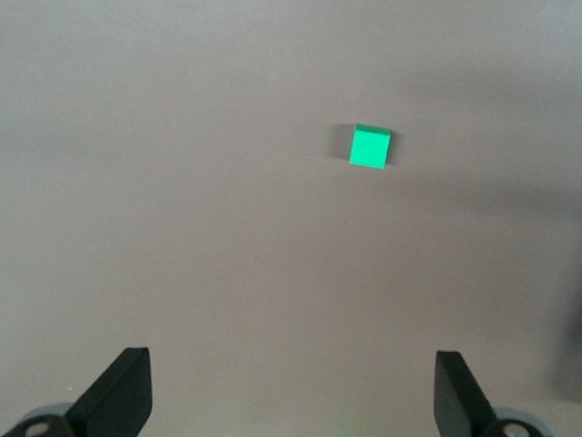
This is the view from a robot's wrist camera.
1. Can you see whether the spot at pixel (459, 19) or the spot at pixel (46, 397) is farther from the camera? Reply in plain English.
For the spot at pixel (459, 19) versus the spot at pixel (46, 397), the deeper object is the spot at pixel (46, 397).
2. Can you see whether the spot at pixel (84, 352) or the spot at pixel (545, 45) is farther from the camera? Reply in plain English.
For the spot at pixel (84, 352) versus the spot at pixel (545, 45), the deeper object is the spot at pixel (84, 352).
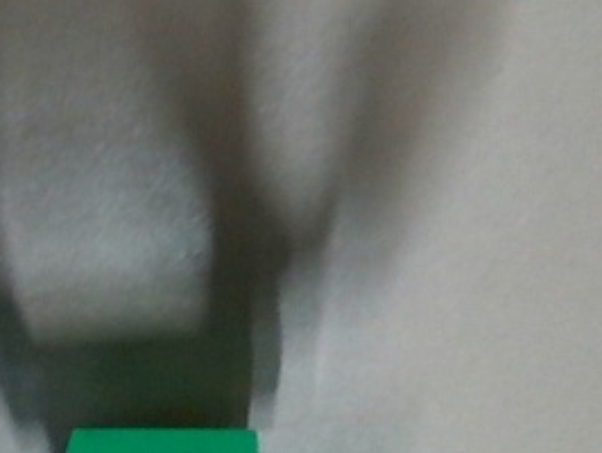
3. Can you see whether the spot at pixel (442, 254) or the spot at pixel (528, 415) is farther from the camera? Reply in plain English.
For the spot at pixel (442, 254) versus the spot at pixel (528, 415), the deeper object is the spot at pixel (528, 415).
